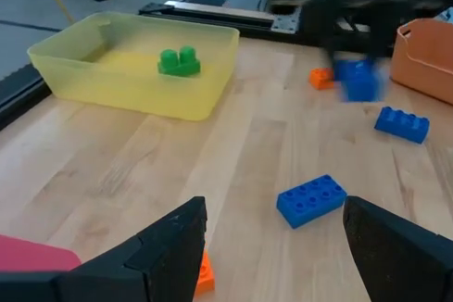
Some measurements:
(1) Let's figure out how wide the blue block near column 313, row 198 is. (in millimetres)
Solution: I'd estimate 34 mm.
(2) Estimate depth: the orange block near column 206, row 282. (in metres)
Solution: It's about 0.232 m away.
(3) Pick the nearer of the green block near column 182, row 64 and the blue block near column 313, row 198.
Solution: The closer one is the blue block.
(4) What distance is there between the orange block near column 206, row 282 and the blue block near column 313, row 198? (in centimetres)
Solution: Just about 12.8 cm.
